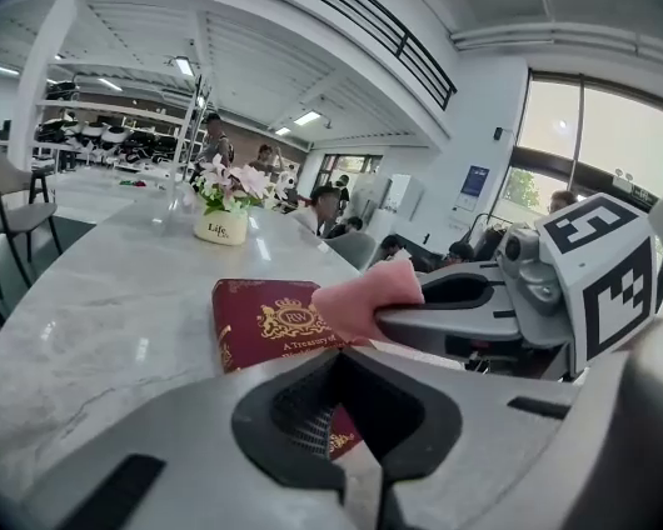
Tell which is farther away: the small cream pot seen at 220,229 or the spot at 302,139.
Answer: The spot at 302,139.
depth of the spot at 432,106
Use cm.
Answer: 206.6 centimetres.
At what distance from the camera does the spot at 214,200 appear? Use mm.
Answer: 349 millimetres.
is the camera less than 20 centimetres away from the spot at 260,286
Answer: No.
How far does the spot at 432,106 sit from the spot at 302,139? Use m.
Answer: 3.945 metres.
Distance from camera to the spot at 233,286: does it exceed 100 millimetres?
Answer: Yes.
